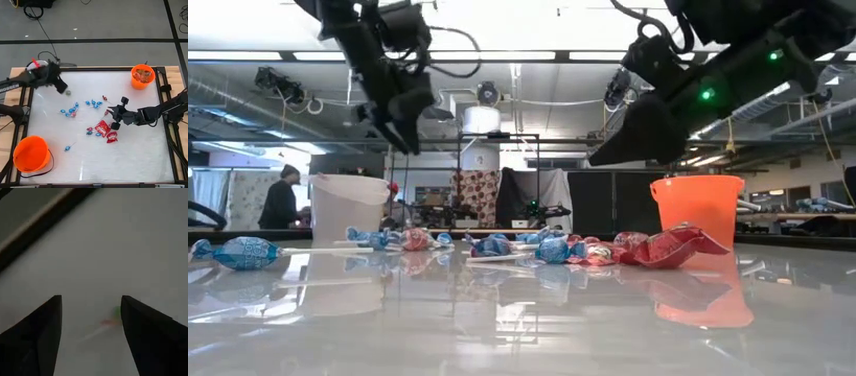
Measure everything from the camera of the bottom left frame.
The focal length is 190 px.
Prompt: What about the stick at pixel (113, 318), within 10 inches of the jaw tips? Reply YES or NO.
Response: YES

